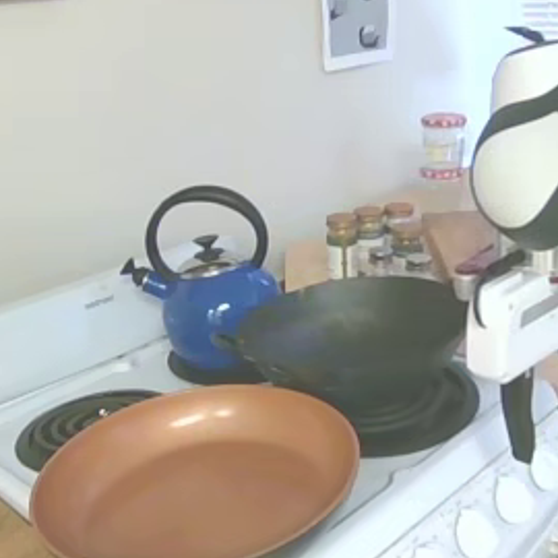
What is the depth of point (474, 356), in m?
0.657
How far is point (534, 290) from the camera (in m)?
0.655
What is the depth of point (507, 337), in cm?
64.0
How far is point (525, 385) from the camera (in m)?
0.684
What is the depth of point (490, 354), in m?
0.644
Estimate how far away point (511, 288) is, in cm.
63.8
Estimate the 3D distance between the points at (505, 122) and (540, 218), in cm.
6.7
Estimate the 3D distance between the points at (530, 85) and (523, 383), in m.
0.243
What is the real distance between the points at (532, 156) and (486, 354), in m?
0.191
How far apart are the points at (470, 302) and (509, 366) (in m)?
0.060
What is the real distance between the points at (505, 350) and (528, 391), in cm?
6.9
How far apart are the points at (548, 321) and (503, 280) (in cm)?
6.5
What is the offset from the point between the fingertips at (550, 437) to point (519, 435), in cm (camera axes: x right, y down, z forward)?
-4.0, -0.8, -3.9
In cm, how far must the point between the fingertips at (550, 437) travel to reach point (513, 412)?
7.3
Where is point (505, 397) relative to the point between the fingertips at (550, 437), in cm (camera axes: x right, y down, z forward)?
-5.6, -4.2, -4.8
